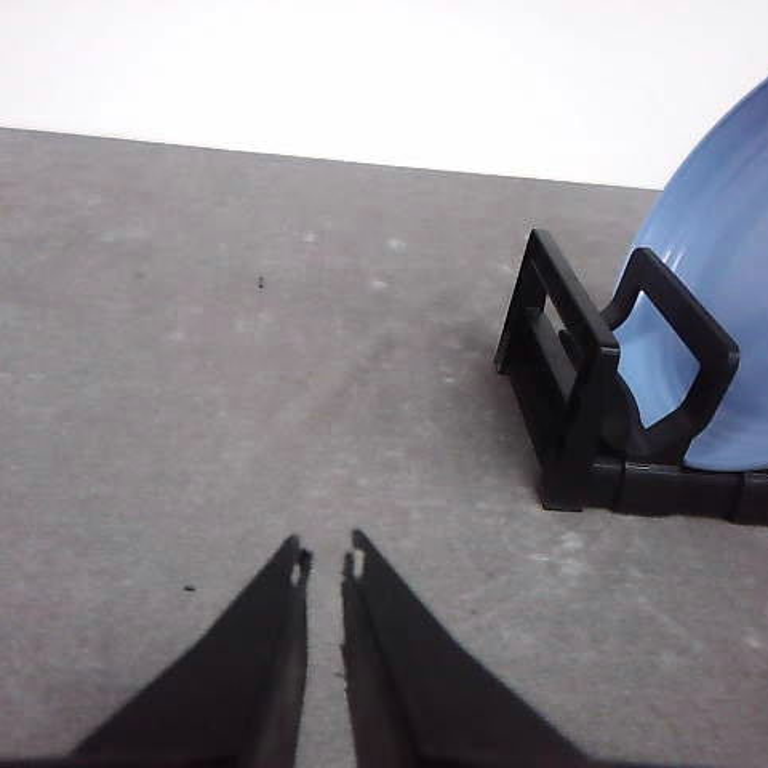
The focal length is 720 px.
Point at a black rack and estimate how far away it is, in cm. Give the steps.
Location: (602, 460)
Opposite edges: (650, 514), (669, 270)
Apparent size = √((669 - 650)² + (514 - 270)²) = 245 px
Real size ≈ 11.2 cm
Distance from the camera = focal length × real size / apparent size = 720 × 11.2 / 245 = 32.9 cm
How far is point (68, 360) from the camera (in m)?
0.371
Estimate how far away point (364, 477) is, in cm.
31.6
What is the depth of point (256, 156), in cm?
69.8
